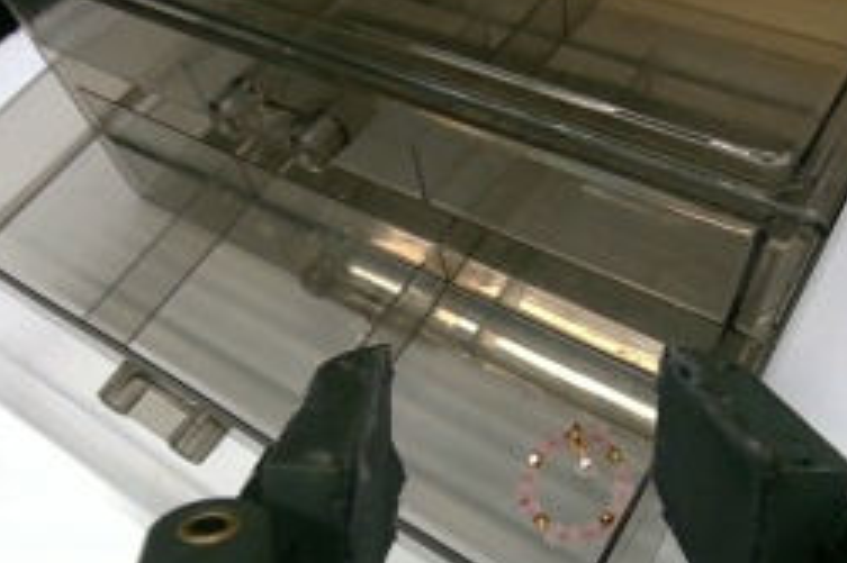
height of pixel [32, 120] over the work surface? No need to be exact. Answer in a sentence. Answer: It's 6 cm up.
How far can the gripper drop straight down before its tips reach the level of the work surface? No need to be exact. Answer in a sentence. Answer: The tips are 10 cm up.
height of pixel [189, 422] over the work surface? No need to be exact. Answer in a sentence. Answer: It's 5 cm up.
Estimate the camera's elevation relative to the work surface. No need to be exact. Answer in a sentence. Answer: It's 20 cm up.
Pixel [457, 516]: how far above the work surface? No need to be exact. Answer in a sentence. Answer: Its height is 0 cm.
